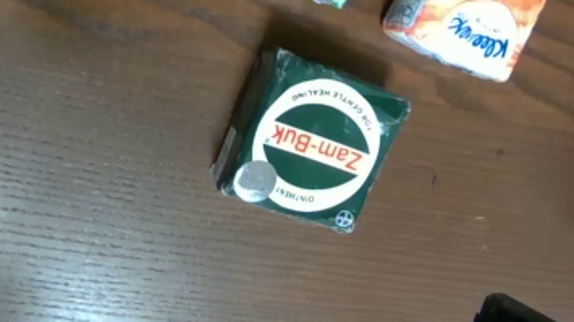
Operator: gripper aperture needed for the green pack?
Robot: 6.4 cm
